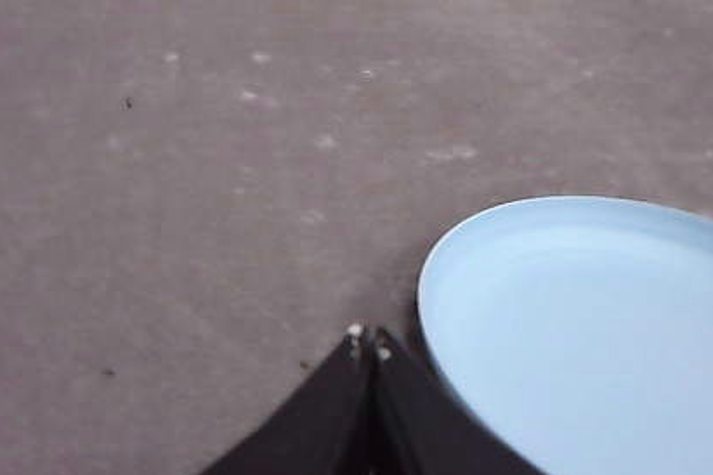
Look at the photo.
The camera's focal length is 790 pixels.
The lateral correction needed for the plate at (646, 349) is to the right.
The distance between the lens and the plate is 34 centimetres.
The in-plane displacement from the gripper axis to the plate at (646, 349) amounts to 12 centimetres to the right and 11 centimetres down.
